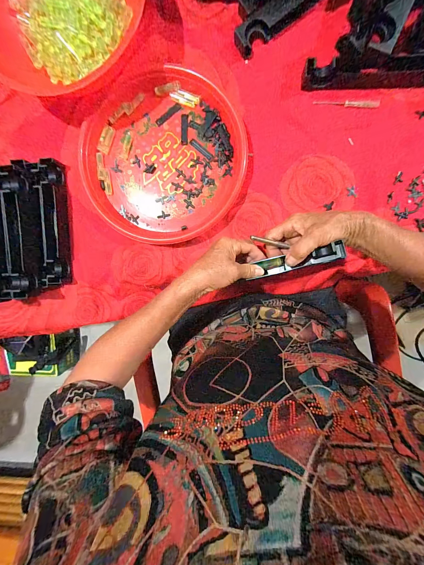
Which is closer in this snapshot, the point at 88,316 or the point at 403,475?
the point at 403,475

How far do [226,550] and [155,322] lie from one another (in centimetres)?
21.2

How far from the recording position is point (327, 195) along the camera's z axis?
1.228 ft

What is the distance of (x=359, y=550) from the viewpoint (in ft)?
0.417

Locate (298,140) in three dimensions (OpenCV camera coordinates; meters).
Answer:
(0.131, -0.216, 0.372)

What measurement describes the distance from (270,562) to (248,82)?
1.689 feet

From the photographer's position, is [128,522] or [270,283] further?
[270,283]

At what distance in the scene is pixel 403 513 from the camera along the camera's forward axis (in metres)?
0.144

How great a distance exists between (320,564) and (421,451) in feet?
0.388

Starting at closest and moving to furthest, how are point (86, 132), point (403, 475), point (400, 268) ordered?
point (403, 475)
point (400, 268)
point (86, 132)

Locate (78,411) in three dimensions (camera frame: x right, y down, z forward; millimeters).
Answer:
(-139, 135, 256)

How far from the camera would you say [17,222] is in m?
0.374

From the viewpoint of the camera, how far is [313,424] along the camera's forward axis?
194 mm

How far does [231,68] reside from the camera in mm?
371

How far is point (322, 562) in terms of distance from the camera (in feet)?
0.409

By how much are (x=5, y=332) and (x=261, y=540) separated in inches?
20.34

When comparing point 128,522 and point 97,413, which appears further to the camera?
point 97,413

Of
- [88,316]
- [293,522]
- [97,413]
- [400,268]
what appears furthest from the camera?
[88,316]

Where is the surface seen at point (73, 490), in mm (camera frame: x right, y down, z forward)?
(-109, 164, 193)

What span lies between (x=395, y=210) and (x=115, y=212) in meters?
0.435

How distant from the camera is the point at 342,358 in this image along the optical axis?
0.261 metres

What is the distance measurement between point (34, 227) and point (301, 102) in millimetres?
454

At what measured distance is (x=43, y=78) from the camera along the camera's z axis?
0.378 meters
